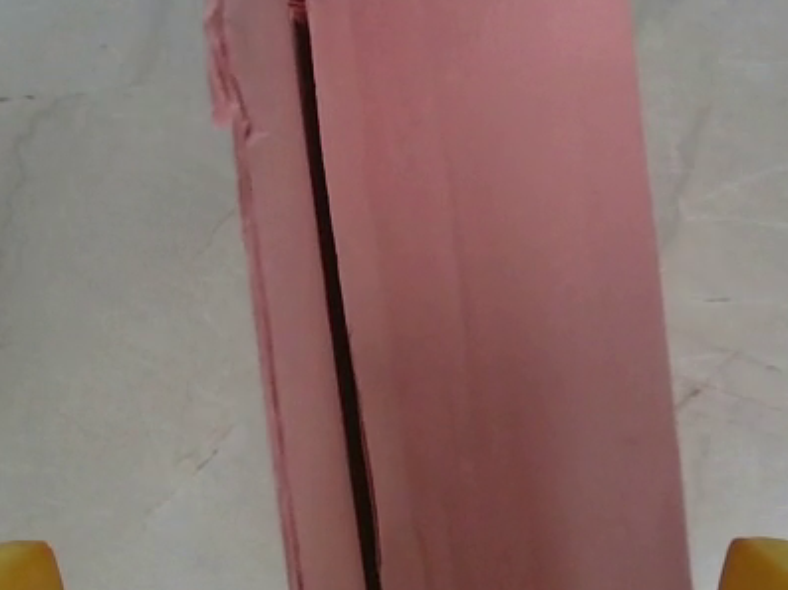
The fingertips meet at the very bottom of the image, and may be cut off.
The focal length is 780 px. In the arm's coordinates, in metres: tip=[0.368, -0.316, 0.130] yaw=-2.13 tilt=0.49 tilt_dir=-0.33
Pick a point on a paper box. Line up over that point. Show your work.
Paper box: pixel (429, 102)
Going straight down, the gripper lands at: (388, 583)
Offset right in the image ≈ 0.006 m
Offset up in the image ≈ 0.057 m
Image right, in the arm's axes = (cos(yaw), sin(yaw)) = (cos(-2.13), sin(-2.13)) = (-0.531, -0.848)
Image up, in the arm's axes = (-sin(yaw), cos(yaw)) = (0.848, -0.531)
Move = offset right × image right + offset up × image up = 0.006 × (-0.531, -0.848) + 0.057 × (0.848, -0.531) = (0.045, -0.035) m
Goal = tip + move = (0.368, -0.316) + (0.045, -0.035) = (0.413, -0.351) m
Distance to move = √(0.045² + (-0.035)²) = 0.057 m
Lined up before the move (within 0.02 m)? 0.057 ≥ 0.02, so no
